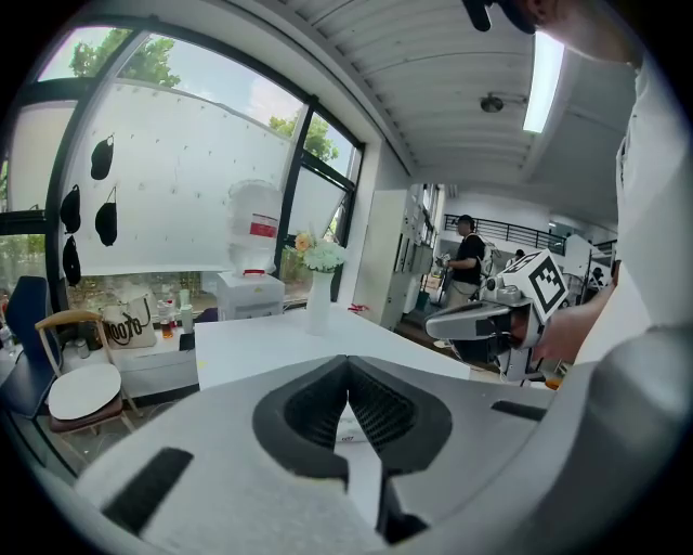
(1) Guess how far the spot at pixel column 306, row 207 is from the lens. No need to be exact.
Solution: 1.6 m
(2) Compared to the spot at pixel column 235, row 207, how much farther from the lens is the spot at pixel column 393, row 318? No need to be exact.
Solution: 1.5 m
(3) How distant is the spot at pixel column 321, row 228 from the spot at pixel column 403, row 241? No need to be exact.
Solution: 1.0 m
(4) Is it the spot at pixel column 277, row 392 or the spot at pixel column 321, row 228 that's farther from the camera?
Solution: the spot at pixel column 321, row 228
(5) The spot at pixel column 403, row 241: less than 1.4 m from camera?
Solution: no
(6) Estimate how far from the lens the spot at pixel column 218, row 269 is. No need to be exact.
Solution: 1.1 m
